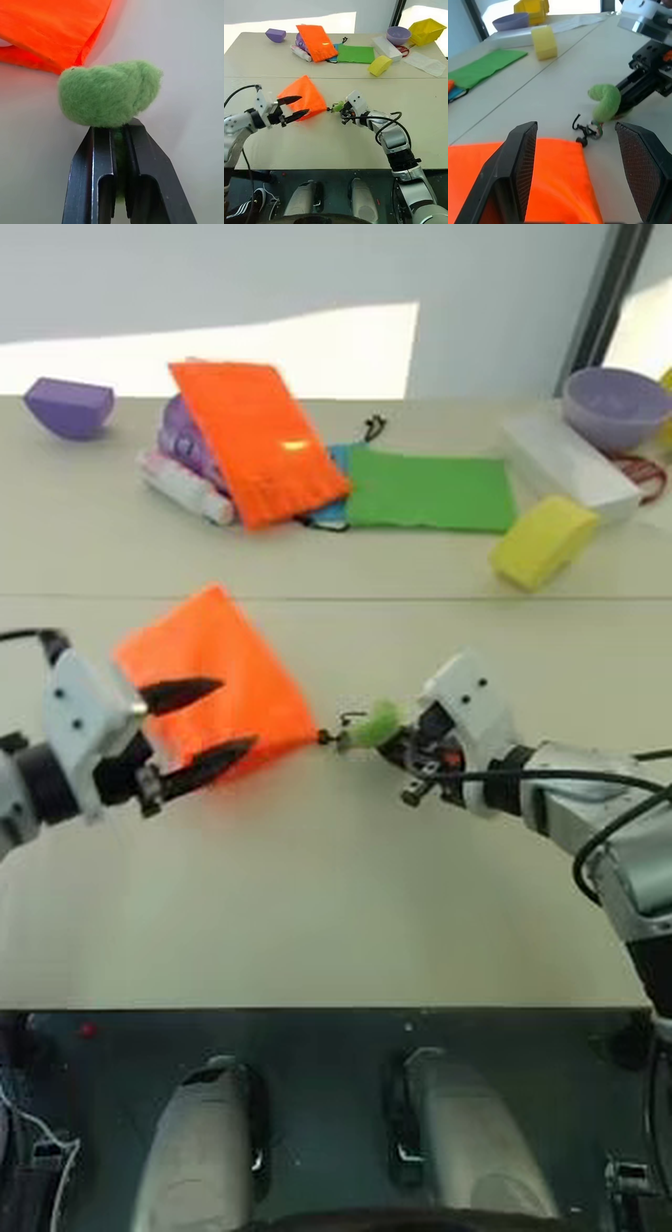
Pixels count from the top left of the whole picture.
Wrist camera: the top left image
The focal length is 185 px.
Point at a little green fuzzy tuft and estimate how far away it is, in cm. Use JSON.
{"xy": [109, 93], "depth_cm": 6.7}
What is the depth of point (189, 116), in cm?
11.3
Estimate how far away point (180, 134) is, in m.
0.107
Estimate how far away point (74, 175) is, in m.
0.061
